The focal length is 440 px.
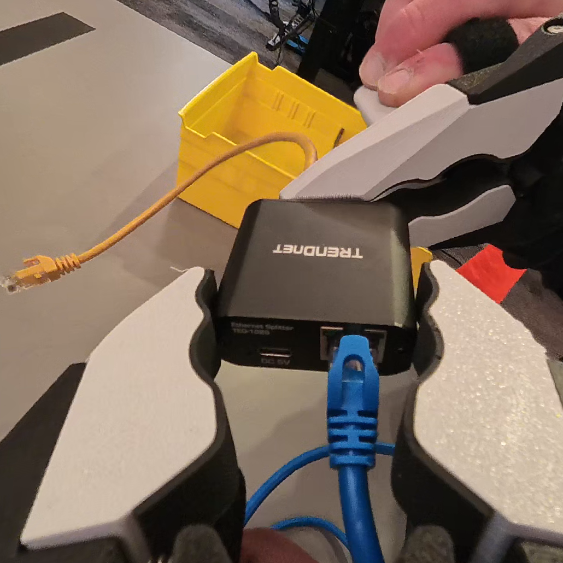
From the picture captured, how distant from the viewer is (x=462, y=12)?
0.522 ft

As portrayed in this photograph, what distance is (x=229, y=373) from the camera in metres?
0.385

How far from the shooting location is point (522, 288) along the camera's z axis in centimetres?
201.6

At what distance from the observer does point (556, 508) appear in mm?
58

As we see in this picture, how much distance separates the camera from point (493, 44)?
0.508 feet

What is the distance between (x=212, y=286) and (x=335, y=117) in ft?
1.692

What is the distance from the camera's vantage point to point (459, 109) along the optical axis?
13.5 cm

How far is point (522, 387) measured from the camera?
0.256ft

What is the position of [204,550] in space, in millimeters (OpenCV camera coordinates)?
(-10, 35, 57)

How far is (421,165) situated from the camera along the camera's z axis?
0.143 metres

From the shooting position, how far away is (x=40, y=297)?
0.372 metres

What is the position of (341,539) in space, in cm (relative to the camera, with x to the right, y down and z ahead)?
(4.7, 19.5, 32.0)

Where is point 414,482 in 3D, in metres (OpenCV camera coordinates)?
(0.022, 0.032, 0.068)
